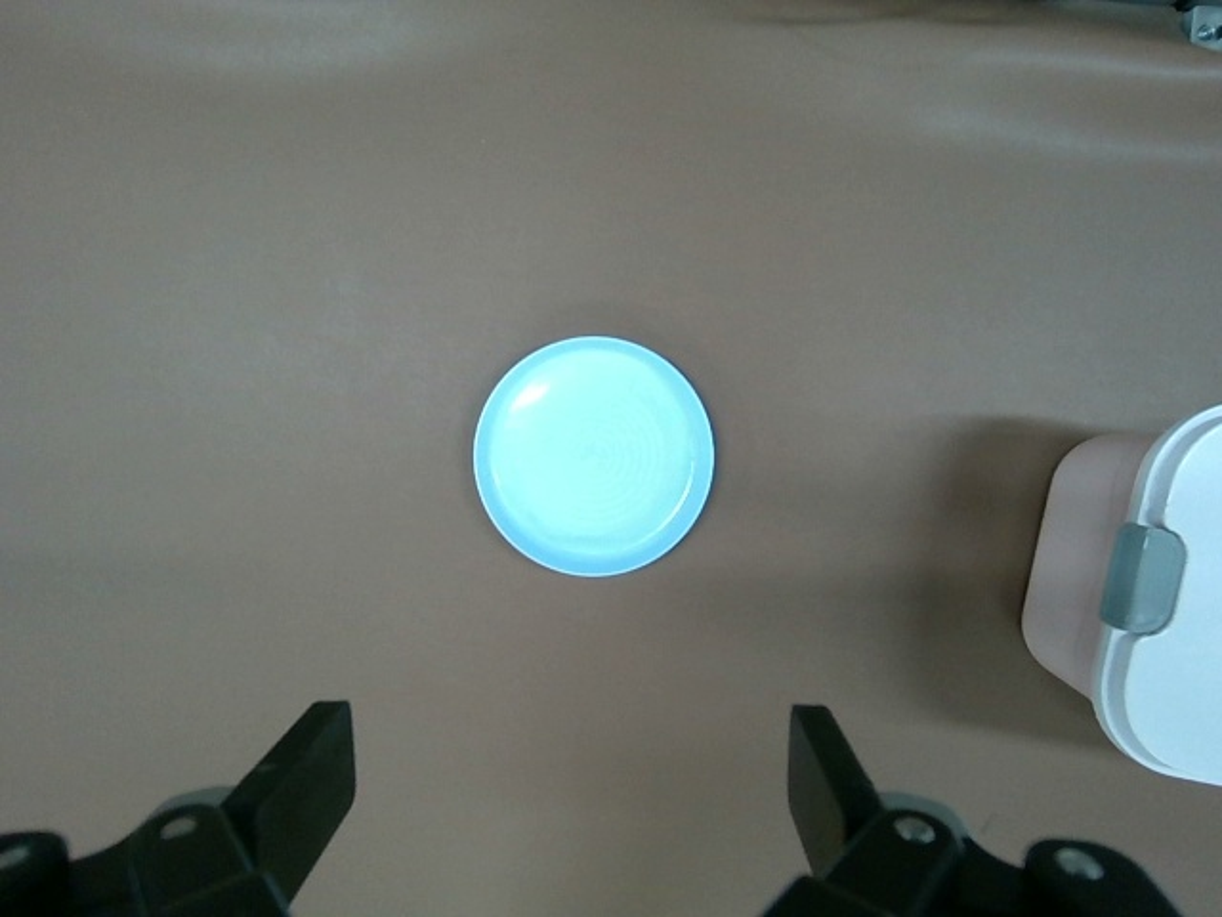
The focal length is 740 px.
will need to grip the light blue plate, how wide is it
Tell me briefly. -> Close to 7.3 inches.
